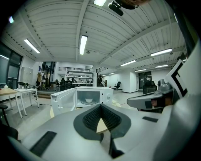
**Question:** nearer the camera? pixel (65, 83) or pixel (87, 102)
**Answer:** pixel (87, 102)

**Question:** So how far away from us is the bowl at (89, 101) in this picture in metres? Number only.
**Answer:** 0.60

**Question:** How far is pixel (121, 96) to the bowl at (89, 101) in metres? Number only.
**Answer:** 3.81

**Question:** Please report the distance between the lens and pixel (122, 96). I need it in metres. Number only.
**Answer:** 3.68

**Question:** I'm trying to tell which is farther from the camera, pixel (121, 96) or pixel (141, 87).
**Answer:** pixel (141, 87)

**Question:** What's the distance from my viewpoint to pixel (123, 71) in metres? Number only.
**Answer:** 5.09

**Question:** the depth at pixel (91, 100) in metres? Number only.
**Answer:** 0.61

